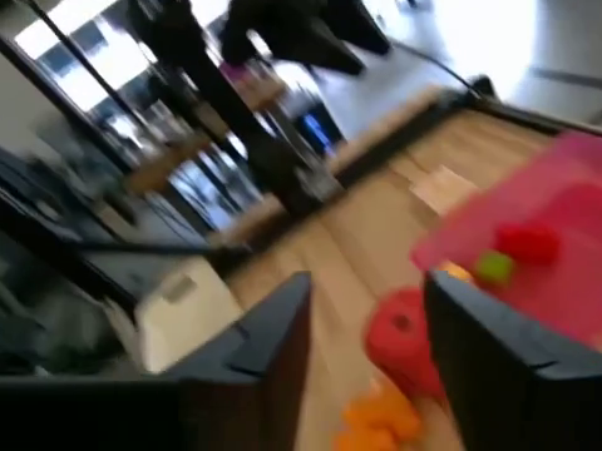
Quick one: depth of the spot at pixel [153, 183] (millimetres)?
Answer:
Looks like 1716 millimetres.
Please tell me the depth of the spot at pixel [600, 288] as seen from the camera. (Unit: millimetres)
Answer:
378 millimetres.
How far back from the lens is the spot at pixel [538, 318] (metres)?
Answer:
I'd say 0.393 metres.
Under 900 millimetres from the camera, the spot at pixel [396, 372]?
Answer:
Yep
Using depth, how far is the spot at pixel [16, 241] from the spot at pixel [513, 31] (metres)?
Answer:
About 3.412 metres, straight-line.
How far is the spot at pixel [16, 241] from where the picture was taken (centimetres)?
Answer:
It's about 65.1 centimetres away.
